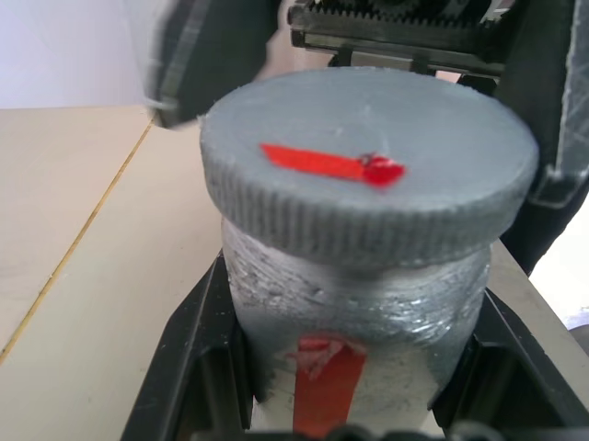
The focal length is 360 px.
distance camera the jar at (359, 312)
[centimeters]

Around 5.2 centimeters.

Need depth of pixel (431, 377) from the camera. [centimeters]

Approximately 6.1 centimeters.

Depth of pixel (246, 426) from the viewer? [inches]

Depth: 2.7 inches.

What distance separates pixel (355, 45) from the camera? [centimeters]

The depth is 9.9 centimeters.

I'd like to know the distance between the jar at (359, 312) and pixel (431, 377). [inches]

Roughly 0.8 inches.

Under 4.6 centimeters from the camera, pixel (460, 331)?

no

